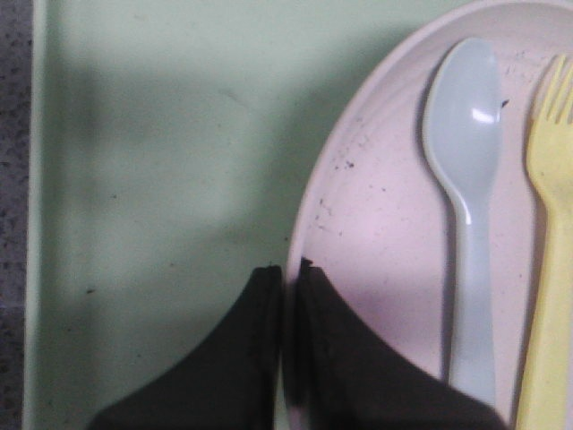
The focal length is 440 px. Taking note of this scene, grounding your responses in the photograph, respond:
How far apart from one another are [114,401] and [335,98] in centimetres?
12.9

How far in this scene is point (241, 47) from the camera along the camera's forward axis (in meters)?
0.163

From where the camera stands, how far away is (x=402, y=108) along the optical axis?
16.1 centimetres

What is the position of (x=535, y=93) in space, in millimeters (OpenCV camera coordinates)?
(103, -42, 183)

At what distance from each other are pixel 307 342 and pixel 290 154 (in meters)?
0.087

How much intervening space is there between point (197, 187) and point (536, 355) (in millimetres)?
153

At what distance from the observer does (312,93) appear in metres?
0.171

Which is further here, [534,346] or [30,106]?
[534,346]

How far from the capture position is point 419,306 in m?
0.166

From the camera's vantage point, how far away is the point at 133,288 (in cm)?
13.4

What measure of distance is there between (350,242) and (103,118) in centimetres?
9.0

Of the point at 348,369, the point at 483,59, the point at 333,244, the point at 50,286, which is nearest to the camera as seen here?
the point at 348,369

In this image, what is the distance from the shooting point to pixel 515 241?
7.26 inches

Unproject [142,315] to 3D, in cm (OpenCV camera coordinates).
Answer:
(-4.4, 3.7, 13.4)

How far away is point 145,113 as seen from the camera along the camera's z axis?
0.145 m

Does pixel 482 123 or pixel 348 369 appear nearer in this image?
pixel 348 369

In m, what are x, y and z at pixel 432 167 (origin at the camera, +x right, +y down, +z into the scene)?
(0.055, -0.011, 0.167)

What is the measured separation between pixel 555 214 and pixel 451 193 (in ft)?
0.175

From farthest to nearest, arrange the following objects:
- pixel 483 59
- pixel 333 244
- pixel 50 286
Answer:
pixel 483 59 → pixel 333 244 → pixel 50 286

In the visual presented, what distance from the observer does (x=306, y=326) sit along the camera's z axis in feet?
0.301

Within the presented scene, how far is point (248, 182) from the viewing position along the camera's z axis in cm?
15.5

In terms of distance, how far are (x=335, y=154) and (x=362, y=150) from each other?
0.055 ft

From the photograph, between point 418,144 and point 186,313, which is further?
point 418,144
